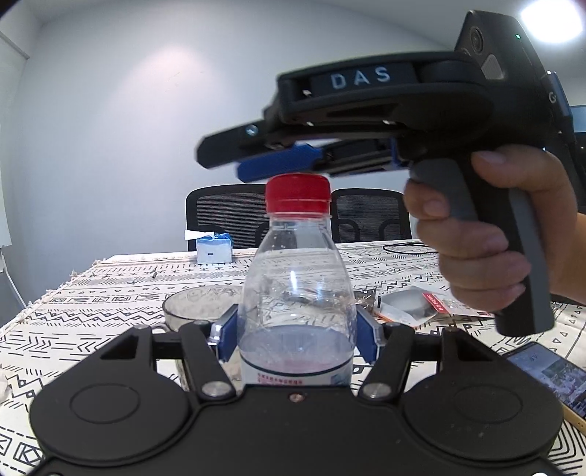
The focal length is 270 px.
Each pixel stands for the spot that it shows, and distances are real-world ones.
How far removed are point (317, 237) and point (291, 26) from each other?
1961 mm

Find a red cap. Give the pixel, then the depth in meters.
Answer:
[297, 194], 0.133 meters

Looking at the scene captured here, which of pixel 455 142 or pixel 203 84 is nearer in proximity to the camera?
pixel 455 142

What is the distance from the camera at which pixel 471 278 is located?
0.372 feet

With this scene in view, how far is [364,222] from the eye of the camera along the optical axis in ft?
4.358

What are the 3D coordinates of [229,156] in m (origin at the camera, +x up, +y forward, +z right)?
(0.047, 0.134, -0.035)

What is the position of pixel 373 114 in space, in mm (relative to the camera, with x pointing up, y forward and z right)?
(50, 93, 29)

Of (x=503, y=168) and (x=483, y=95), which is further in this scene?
(x=503, y=168)

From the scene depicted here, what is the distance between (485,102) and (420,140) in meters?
0.042

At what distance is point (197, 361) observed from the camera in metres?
0.077

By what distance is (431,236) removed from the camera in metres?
0.126

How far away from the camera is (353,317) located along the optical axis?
129mm

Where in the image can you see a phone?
[553,374]

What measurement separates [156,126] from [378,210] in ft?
4.352

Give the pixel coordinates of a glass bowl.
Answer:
[198,304]

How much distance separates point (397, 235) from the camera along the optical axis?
1.388 metres

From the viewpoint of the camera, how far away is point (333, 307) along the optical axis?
12.4cm

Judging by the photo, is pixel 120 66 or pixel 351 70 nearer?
pixel 351 70

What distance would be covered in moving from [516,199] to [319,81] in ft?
0.340

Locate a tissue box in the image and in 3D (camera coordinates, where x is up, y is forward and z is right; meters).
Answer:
(214, 249), at (-0.006, 0.695, -0.213)

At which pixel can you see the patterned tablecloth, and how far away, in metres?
(92, 293), 0.438 metres

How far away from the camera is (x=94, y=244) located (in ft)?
4.298

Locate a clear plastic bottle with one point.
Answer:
(297, 293)
